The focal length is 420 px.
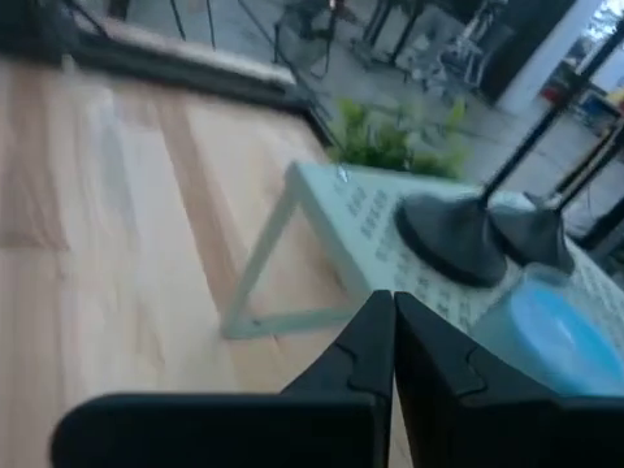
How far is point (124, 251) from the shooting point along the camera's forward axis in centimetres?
33.4

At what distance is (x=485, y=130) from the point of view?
427.1 centimetres

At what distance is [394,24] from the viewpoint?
14.890ft

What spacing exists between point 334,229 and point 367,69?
4330 mm

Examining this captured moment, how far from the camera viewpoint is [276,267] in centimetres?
38.7

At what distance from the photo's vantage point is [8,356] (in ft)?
0.812

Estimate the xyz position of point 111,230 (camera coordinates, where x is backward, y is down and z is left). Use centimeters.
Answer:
(-34.4, -0.3, 15.4)

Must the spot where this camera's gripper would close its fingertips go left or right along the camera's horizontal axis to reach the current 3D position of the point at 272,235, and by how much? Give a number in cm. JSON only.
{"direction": "left", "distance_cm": 4.4}

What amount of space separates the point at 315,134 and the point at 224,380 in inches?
17.13

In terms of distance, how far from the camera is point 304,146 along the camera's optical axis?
0.595 metres

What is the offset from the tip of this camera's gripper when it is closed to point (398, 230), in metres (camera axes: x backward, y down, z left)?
(-0.108, -0.021, -0.023)

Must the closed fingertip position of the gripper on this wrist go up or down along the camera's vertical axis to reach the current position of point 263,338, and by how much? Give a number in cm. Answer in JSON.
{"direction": "down", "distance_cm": 6.0}

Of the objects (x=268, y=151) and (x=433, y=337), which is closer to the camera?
(x=433, y=337)

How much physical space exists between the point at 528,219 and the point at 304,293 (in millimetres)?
198

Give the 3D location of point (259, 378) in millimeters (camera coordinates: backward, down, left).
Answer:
(-296, 100, 35)

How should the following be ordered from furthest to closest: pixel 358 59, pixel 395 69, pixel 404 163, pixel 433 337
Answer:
1. pixel 395 69
2. pixel 358 59
3. pixel 404 163
4. pixel 433 337

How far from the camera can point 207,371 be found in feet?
0.938

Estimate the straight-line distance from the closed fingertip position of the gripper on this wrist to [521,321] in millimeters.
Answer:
69

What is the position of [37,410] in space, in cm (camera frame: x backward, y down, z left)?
(-23.3, 9.2, 14.2)

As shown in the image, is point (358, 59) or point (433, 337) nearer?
point (433, 337)

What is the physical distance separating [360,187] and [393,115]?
0.194m

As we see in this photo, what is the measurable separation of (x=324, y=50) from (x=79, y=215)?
356.1 cm

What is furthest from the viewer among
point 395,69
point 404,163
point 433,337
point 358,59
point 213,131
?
point 395,69

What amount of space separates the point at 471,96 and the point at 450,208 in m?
5.279

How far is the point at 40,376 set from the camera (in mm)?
246

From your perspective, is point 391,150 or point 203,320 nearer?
point 203,320

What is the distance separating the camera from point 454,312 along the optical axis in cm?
18.2
